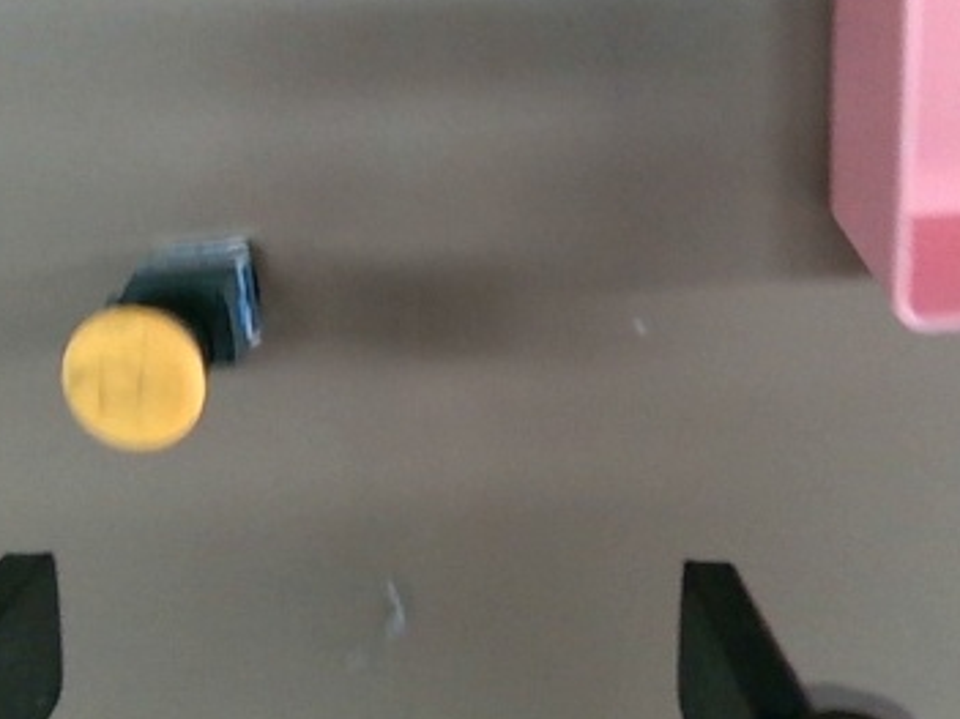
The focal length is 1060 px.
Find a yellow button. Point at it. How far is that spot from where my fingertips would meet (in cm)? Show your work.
Where the fingertips would meet: pixel (380, 589), depth: about 16.4 cm
Yellow button: pixel (135, 364), depth: about 27.9 cm
Forward = object depth - fingertip depth = 27.9 - 16.4 = 11.5 cm
Right of the fingertips: about -7.2 cm
Down from the fingertips: about -1.7 cm
Total distance = sqrt(forward^2 + right^2 + down^2) = sqrt(11.5^2 + (-7.2)^2 + (-1.7)^2) = 13.7 cm
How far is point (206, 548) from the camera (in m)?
0.383
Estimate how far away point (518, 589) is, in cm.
39.0
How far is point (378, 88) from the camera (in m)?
0.336
